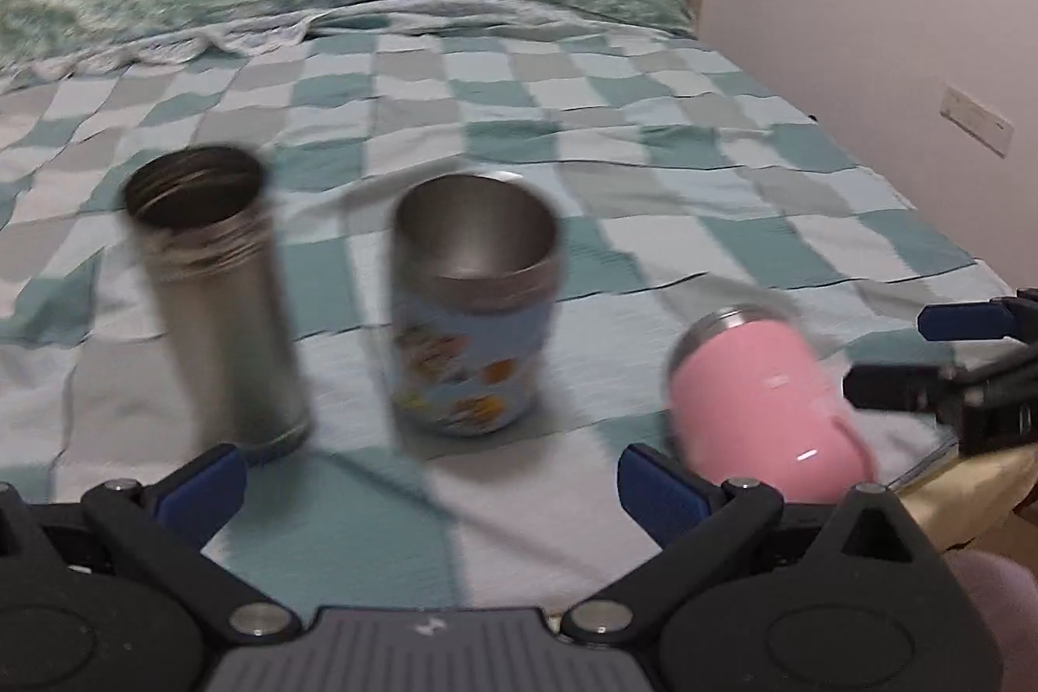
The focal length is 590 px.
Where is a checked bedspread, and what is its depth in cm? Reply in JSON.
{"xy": [515, 97], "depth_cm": 70.3}
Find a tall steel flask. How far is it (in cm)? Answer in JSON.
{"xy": [226, 300], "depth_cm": 21.3}
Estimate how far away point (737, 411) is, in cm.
22.2
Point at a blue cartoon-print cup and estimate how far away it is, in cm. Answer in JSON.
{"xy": [476, 324], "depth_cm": 23.6}
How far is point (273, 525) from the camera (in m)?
0.25
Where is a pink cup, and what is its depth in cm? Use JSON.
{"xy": [770, 402], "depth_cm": 21.3}
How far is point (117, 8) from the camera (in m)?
0.90
